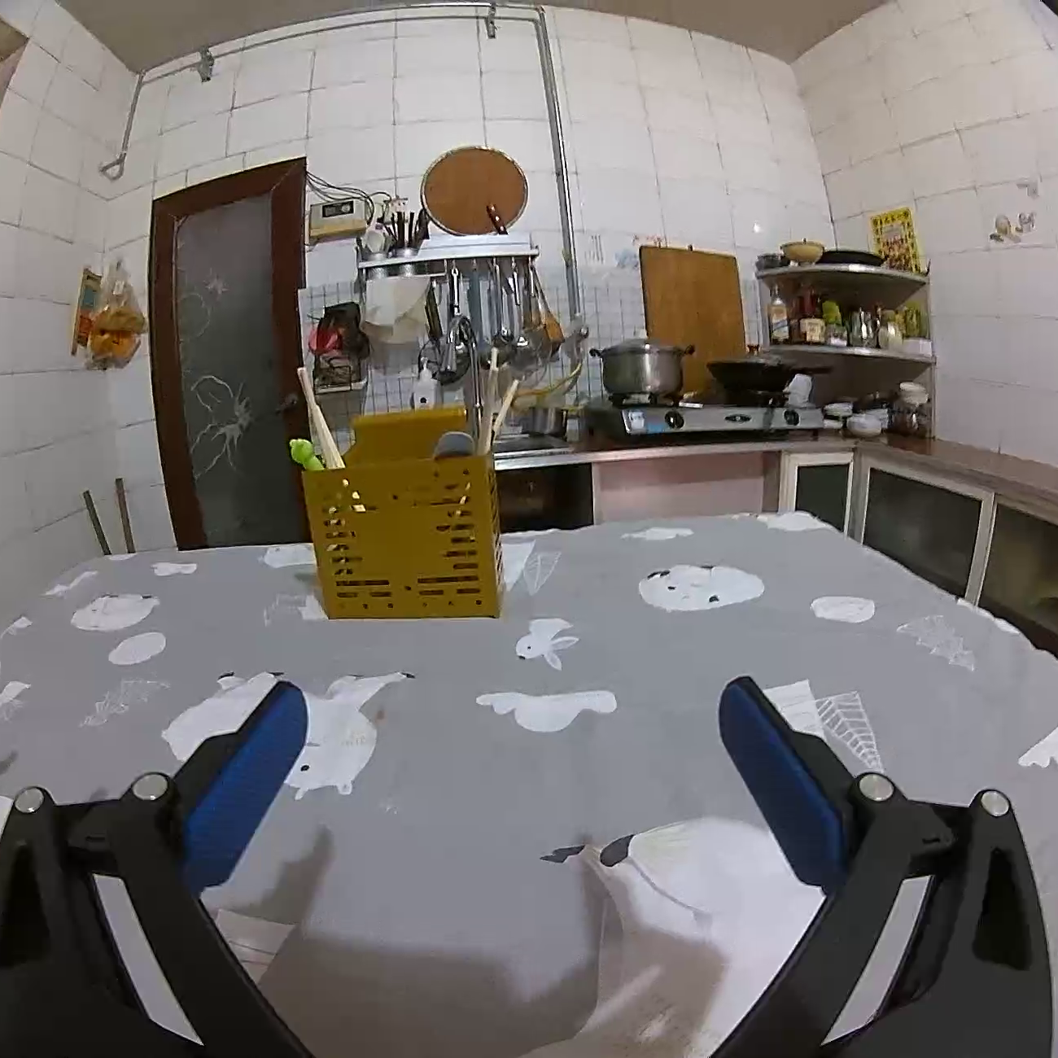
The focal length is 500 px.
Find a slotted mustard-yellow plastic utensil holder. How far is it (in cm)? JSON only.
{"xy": [407, 534], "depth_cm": 38.6}
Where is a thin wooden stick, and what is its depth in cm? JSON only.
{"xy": [122, 497], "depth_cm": 151.8}
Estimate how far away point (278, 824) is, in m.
0.188
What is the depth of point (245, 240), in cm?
138.8
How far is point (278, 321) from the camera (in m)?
1.488
